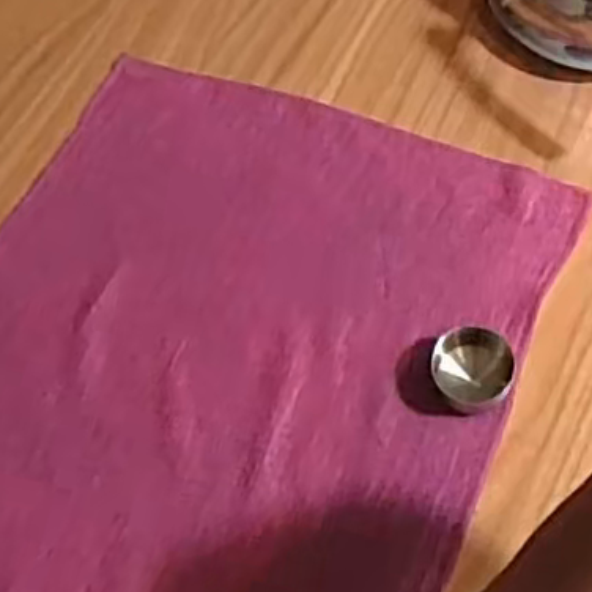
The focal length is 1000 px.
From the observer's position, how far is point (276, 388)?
540 millimetres

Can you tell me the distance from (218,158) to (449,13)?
181 mm

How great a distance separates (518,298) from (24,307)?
266 millimetres

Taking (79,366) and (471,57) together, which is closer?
(79,366)

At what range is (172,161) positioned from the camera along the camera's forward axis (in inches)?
23.84

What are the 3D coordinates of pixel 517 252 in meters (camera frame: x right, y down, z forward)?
(0.125, -0.023, 0.559)

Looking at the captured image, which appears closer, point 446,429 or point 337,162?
point 446,429

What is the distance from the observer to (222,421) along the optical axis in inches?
21.10

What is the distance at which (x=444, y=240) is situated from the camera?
56.8 centimetres

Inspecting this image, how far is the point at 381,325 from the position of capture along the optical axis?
0.552 meters

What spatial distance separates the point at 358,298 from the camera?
560mm

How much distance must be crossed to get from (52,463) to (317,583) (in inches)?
5.67

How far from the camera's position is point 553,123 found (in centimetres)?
59.4

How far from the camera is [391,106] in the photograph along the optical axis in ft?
2.005

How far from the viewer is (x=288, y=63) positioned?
0.632m

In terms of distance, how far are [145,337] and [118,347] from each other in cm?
1.4

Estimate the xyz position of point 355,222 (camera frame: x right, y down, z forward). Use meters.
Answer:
(0.034, -0.042, 0.580)

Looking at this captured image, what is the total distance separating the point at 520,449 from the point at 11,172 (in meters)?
0.326

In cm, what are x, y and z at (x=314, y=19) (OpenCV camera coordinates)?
(1.0, -18.1, 64.7)

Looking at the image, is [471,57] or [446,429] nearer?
[446,429]

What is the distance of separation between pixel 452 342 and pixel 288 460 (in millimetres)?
99
